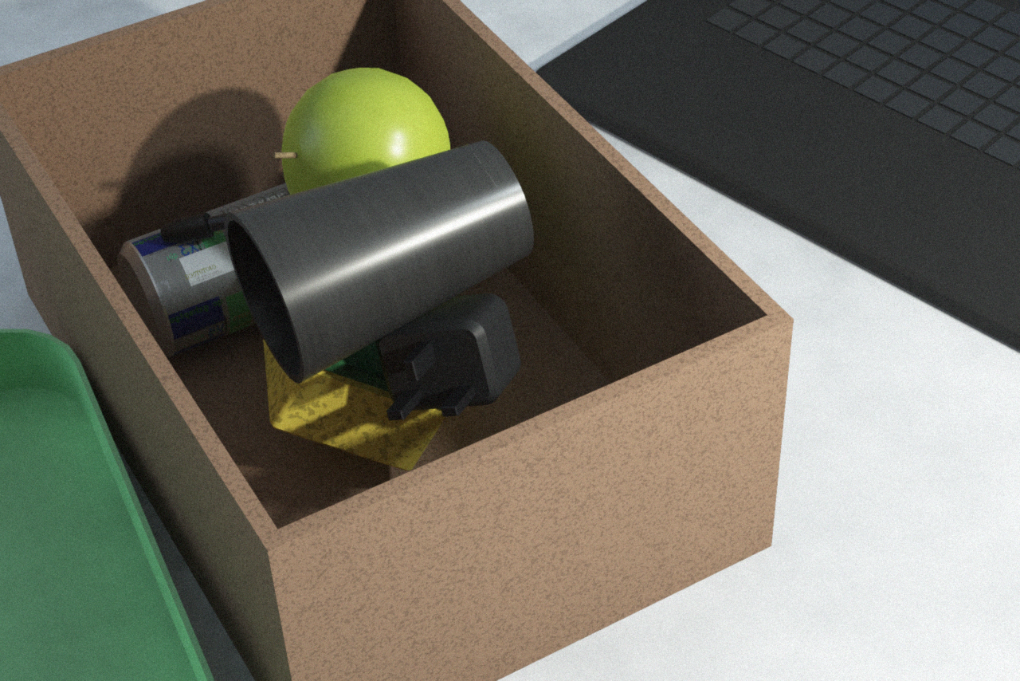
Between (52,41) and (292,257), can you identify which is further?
(52,41)

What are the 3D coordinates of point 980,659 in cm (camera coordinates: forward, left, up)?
(67.7, -17.3, -11.7)

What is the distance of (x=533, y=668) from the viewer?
0.681 m

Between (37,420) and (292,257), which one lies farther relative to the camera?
(37,420)

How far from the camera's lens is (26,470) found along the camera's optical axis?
75.9cm

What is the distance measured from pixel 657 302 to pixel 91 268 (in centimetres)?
21.4

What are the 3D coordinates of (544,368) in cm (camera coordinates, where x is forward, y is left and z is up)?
(79.3, -1.5, -1.2)

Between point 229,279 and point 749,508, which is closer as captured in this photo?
point 749,508

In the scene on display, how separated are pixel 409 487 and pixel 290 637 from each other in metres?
0.065

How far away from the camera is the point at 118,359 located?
2.250 feet

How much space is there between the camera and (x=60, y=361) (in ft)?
2.540

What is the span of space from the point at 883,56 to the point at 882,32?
23 mm

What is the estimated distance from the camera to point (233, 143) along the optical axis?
0.845 meters

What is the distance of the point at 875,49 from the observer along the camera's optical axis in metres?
0.944

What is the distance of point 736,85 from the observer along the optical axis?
3.034 feet

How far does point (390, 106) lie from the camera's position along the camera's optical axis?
736 mm

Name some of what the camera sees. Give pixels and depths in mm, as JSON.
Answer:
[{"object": "plug", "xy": [450, 357], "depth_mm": 678}]

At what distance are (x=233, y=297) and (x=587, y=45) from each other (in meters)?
0.270
